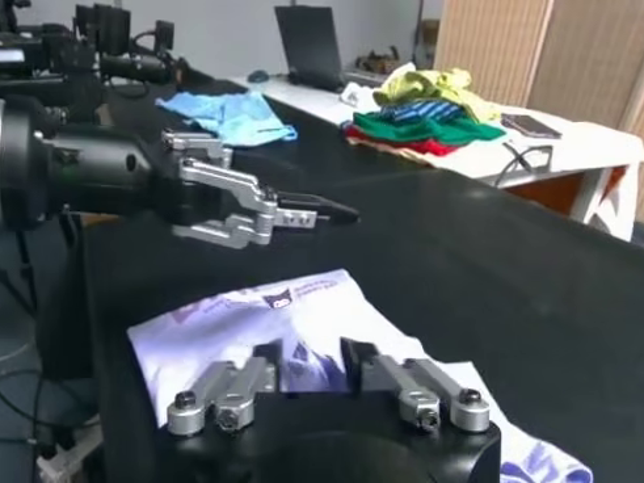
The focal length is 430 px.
Input: Need depth of the shirt @ (265, 328) from the camera. (in cm) A rough figure will do.
Output: 31 cm
Input: Depth reading at pixel (554, 154)? (in cm) A rough figure will do.
Output: 89 cm
Input: How much further from the camera does pixel (201, 88) appear to be than pixel (609, 362)? (in cm) A rough figure will do.
Output: 110 cm
Input: Is pixel (196, 58) further away from the camera than pixel (450, 239)? (Y/N)
Output: Y
Input: Any idea how far pixel (264, 43) is from the shirt @ (265, 328)? (in cm) A rough figure will do.
Output: 348 cm
